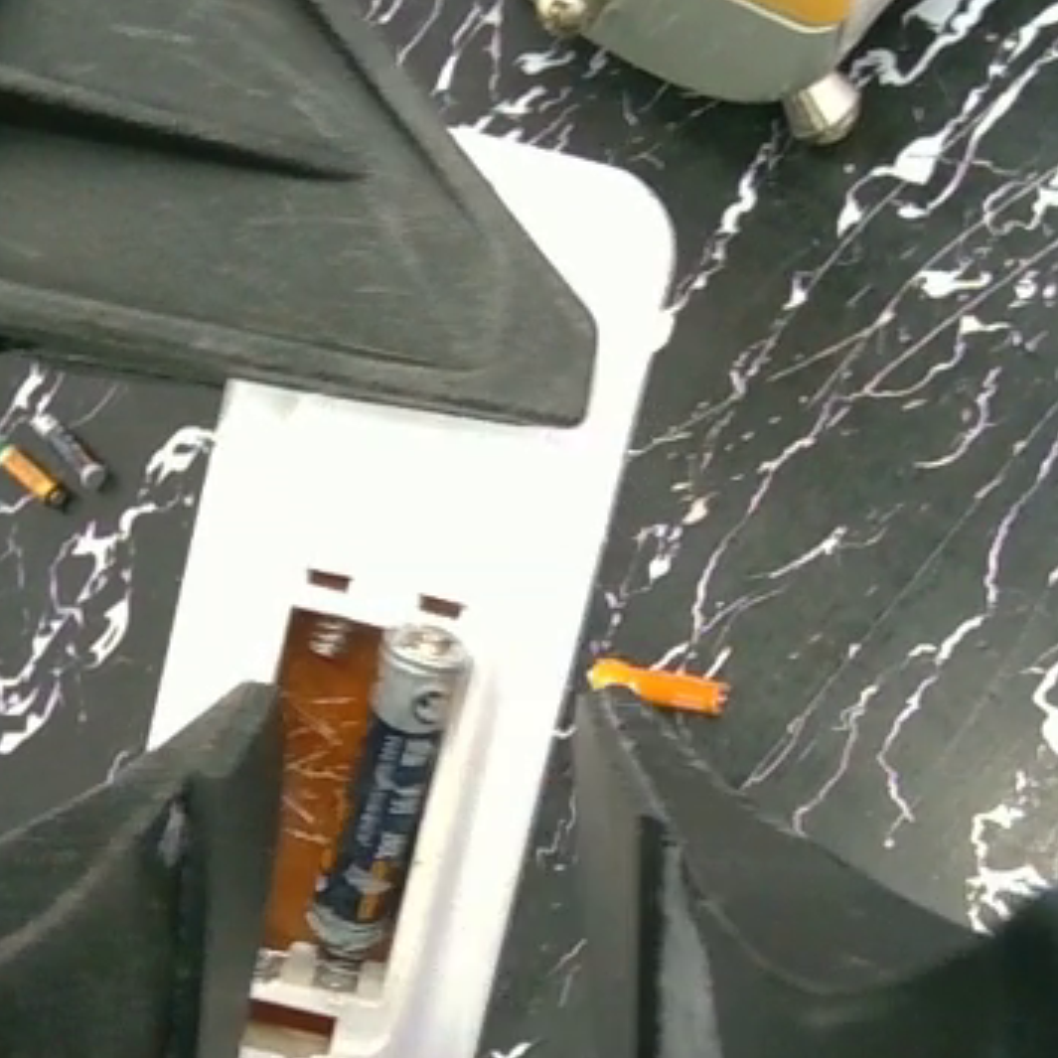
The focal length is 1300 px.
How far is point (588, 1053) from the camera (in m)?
0.390
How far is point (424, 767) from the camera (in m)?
0.151
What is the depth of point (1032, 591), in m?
0.384
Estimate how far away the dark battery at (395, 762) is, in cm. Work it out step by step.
Actual span ≈ 4.2 cm
Edges: (342, 958), (434, 624)
Apparent span = √((434 − 342)² + (958 − 624)²) = 346 px
Distance from the camera = focal length × actual span / apparent span = 1300 × 4.2 / 346 = 15.8 cm
